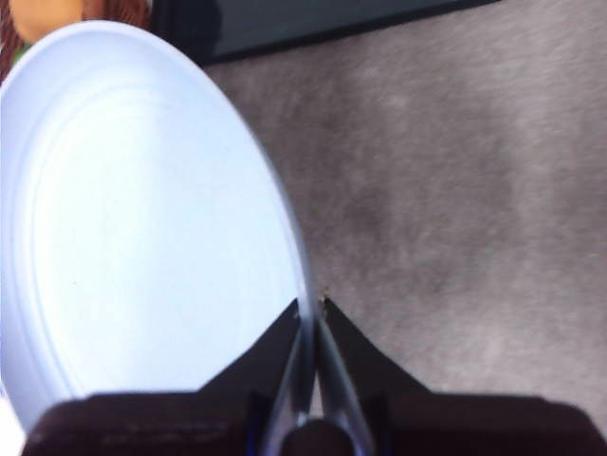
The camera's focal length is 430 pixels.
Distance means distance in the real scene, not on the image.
1. how far between pixel (454, 236) and pixel (562, 206)
Round it.
Roughly 5 cm.
2. For this image, determine the depth of the blue plate at (143, 218). Round it.
Roughly 18 cm.
3. Between the blue plate at (143, 218) and pixel (343, 139), what's the distance? Round it.
Roughly 12 cm.
4. Give the depth of pixel (495, 66) relative to the camera. Round it.
Roughly 20 cm.
5. Tell me if pixel (82, 123) is nearer to the camera than 29 cm. True or false?
True.
6. Quick check: how far is pixel (82, 123) from pixel (442, 350)? Round it.
Roughly 19 cm.
